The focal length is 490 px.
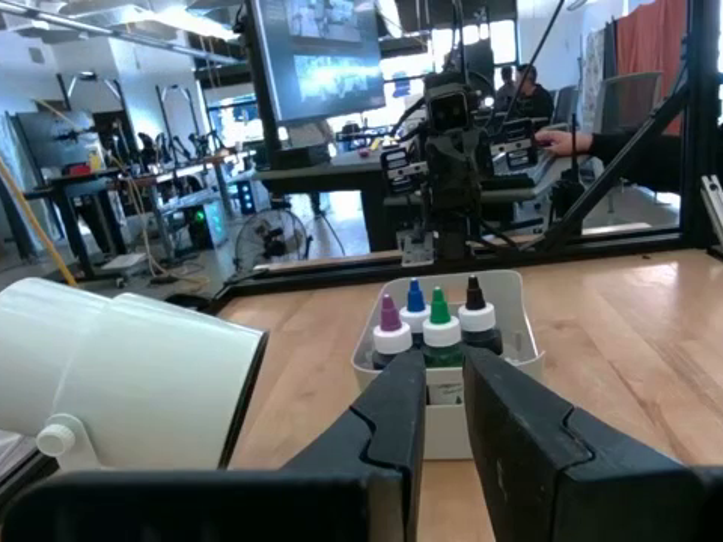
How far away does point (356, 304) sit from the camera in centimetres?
70.9

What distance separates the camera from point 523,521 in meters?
0.07

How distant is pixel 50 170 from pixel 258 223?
71.66 inches

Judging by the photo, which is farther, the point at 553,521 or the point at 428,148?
the point at 428,148

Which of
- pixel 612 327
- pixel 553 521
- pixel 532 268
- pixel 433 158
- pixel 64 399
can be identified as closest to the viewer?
pixel 553 521

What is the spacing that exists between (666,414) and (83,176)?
4.39m

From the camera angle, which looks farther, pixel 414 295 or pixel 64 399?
pixel 414 295

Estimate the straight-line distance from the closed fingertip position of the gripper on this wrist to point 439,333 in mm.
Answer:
240

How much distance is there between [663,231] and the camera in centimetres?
74.0

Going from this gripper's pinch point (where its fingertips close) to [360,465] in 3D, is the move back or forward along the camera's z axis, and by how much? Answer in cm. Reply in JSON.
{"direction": "back", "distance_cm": 5.0}

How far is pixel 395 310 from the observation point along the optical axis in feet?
1.17

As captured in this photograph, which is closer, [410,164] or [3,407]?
[3,407]

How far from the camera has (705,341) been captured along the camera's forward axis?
45.5 centimetres

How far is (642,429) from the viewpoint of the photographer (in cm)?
35.4

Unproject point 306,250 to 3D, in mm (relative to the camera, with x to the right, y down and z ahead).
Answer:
(-379, -142, 3475)

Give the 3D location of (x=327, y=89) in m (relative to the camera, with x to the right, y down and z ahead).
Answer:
(-0.098, -0.542, 1.472)

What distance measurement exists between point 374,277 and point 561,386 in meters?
0.40

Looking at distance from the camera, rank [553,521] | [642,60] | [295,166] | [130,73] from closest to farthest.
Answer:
[553,521], [295,166], [642,60], [130,73]

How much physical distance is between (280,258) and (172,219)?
157.8 centimetres

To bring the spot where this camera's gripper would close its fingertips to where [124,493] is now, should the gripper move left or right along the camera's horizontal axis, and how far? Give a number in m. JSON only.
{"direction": "left", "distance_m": 0.035}

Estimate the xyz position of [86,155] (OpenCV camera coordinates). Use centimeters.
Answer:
(-225.2, -94.8, 415.9)

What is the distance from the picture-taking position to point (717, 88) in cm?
62.7

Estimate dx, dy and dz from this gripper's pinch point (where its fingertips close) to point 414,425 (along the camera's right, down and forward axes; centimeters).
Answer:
(-0.9, 0.3, -3.6)

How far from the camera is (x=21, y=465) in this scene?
42.9 cm

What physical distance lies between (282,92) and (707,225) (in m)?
1.01

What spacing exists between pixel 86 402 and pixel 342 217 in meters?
3.30

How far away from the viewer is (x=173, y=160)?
4500 mm
